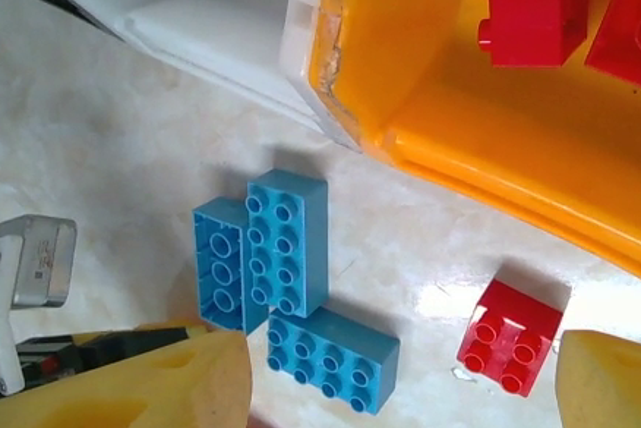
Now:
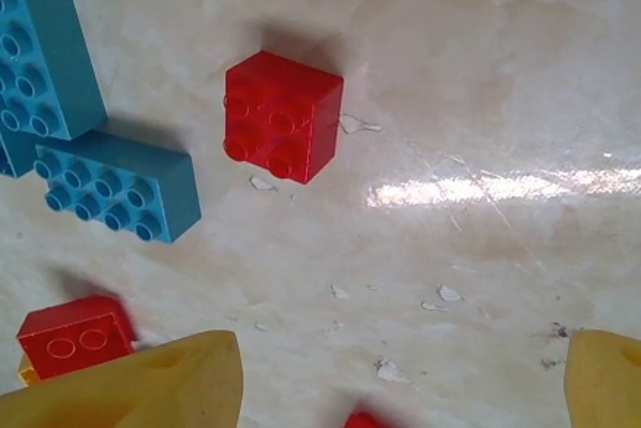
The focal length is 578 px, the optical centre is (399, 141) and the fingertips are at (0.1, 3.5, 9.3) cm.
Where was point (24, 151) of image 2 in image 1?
[259, 318]
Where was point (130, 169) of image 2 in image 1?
[357, 351]
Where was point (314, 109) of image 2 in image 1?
[544, 341]
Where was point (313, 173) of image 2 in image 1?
[531, 389]
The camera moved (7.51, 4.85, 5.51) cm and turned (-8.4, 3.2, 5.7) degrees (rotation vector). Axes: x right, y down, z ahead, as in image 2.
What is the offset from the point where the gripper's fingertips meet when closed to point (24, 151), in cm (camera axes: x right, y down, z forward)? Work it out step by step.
In image 1: (259, 318)
Lens distortion: small
With the camera's turn undone = (259, 318) rotated by (8.4, -3.2, -5.7) degrees = (244, 245)
Shift in x = 244 - 24 = 220 px
Pixels from centre = 244 - 399 = -155 px
Depth = (focal length * move right - pixels from centre * move ahead) / shift = (578 * 7.51 - (-155) * 5.51) / 220 = (4340.78 - (-854.05)) / 220 = 5194.83 / 220 = 23.6 cm
Right of the camera ~ -15.5 cm
Down from the camera ~ 0.4 cm
Offset = (right, down, depth) - fingertips = (-15.5, 0.4, 23.6) - (0.1, 3.5, 9.3) = (-15.6, -3.1, 14.3) cm
Between the fingers? no
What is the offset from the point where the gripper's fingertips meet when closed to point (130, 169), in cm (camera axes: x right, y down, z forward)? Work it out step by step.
In image 1: (357, 351)
Lens distortion: small
With the camera's turn undone = (357, 351) rotated by (8.4, -3.2, -5.7) degrees = (343, 265)
Shift in x = 343 - 130 = 213 px
Pixels from centre = 343 - 399 = -56 px
Depth = (focal length * move right - pixels from centre * move ahead) / shift = (578 * 7.51 - (-56) * 5.51) / 213 = (4340.78 - (-308.56)) / 213 = 4649.34 / 213 = 21.8 cm
Right of the camera = (x - centre x) * depth / focal length = (130 - 399) * 21.8 / 578 = -10.1 cm
Down from the camera = (y - centre y) * depth / focal length = (169 - 141) * 21.8 / 578 = 1.1 cm
Offset = (right, down, depth) - fingertips = (-10.1, 1.1, 21.8) - (0.1, 3.5, 9.3) = (-10.2, -2.4, 12.5) cm
Between the fingers? no
